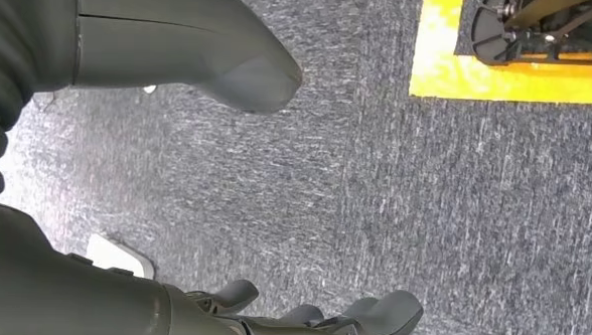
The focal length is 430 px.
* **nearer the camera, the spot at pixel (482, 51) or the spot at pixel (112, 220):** The spot at pixel (482, 51).
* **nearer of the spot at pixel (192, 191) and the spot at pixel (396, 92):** The spot at pixel (396, 92).
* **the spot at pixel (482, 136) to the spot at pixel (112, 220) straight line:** 40.3 inches.
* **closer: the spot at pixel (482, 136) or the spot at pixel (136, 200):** The spot at pixel (482, 136).
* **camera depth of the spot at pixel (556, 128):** 21.9 inches.
